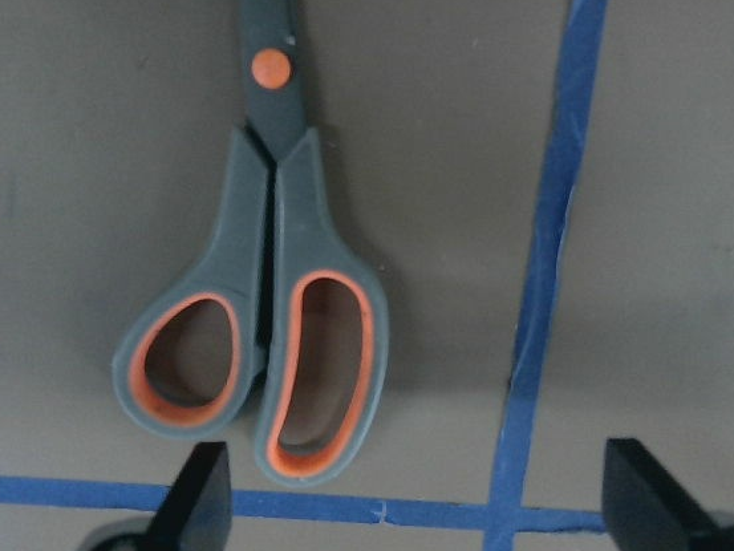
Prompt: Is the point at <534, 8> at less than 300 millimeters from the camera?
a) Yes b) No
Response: a

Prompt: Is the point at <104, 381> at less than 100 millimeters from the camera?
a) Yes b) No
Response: b

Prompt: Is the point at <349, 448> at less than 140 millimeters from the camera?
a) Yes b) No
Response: b

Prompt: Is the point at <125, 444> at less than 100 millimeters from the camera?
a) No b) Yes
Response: a

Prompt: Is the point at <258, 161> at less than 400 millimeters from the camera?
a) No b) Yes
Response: b

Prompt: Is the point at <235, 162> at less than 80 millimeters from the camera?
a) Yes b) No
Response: b

